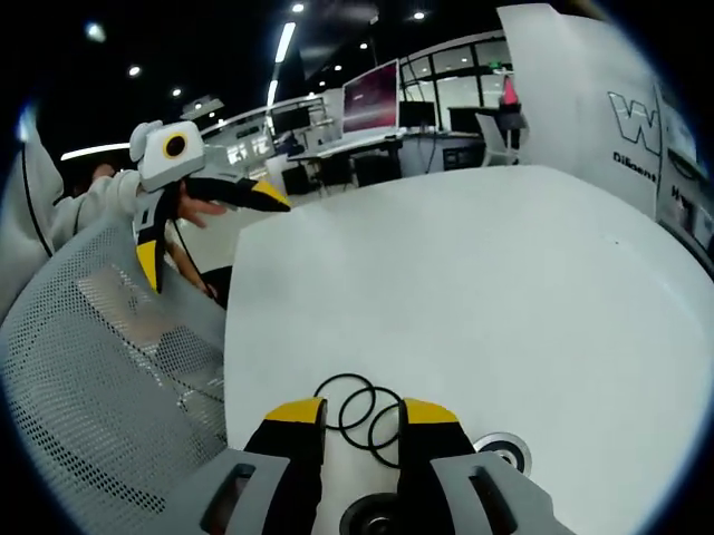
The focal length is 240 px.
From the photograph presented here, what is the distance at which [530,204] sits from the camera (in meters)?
0.358

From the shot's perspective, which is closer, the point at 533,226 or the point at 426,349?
the point at 426,349

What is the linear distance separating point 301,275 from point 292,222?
196mm

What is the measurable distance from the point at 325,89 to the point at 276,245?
17.329ft

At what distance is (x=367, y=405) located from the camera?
13.9cm

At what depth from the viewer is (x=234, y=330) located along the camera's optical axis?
21.2 centimetres

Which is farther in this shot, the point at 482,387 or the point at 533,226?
the point at 533,226

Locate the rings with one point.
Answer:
(360, 408)

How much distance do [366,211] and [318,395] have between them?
32.9cm

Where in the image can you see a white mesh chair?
(100, 368)

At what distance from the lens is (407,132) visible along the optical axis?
2.140 meters

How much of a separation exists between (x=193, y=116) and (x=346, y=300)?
4.979 m

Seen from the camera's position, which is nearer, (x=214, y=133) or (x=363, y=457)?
(x=363, y=457)

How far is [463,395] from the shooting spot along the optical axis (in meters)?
0.131

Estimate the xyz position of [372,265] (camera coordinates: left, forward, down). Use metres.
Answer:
(-0.013, 0.263, -0.020)

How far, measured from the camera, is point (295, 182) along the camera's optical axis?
3.339m

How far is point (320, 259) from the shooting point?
0.293 metres

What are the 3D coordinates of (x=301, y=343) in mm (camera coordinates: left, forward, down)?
(49, 188, 51)

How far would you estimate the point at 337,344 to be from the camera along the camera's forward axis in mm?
183
